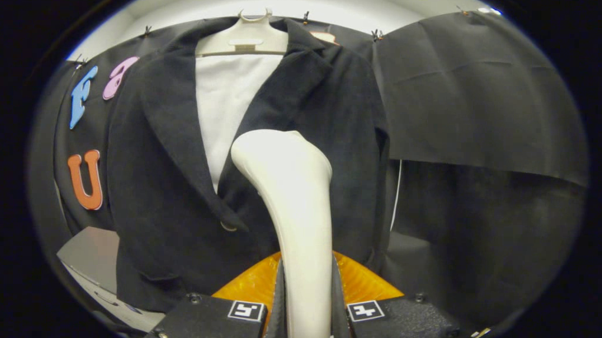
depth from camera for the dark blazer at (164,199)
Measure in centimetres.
15 cm

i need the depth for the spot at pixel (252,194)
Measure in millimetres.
188 mm

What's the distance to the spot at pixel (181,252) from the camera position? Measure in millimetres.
154 mm

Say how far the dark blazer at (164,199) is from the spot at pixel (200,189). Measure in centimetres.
5 cm

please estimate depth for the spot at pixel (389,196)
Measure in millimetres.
835 mm

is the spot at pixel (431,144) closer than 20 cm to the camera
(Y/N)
N

